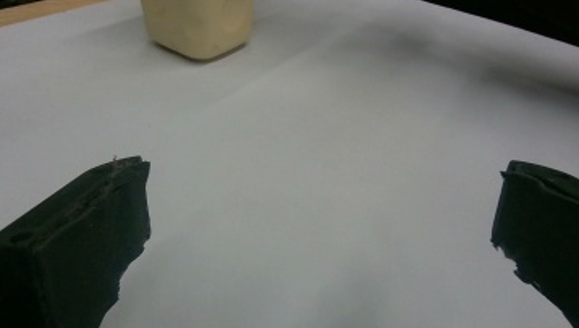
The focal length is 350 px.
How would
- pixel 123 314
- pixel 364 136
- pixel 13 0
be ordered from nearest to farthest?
pixel 123 314 < pixel 364 136 < pixel 13 0

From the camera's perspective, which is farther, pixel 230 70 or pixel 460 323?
pixel 230 70

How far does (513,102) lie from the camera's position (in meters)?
0.33

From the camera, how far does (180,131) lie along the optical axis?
0.814 feet

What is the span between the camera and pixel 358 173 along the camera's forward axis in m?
0.24

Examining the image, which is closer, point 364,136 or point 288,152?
point 288,152

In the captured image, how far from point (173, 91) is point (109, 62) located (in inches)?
2.95

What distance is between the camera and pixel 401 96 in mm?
319

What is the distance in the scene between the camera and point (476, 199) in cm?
23.1

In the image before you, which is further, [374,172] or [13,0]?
[13,0]

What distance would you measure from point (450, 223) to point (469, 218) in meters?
0.01

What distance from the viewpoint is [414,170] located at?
245mm

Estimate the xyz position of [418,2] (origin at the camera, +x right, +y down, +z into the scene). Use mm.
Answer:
(196, -247, 529)

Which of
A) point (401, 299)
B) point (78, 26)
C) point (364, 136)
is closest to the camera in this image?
point (401, 299)

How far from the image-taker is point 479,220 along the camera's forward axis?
0.714 feet

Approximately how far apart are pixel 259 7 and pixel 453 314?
402 millimetres

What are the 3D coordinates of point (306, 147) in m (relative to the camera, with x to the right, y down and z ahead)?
(0.012, -0.012, 0.249)

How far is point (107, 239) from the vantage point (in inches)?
2.83

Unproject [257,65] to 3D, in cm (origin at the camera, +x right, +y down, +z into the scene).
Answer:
(-3.0, -9.3, 33.0)

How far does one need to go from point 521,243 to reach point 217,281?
5.19 inches

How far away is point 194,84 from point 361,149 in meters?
0.15

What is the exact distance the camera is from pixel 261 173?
0.740ft

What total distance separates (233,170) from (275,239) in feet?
0.19
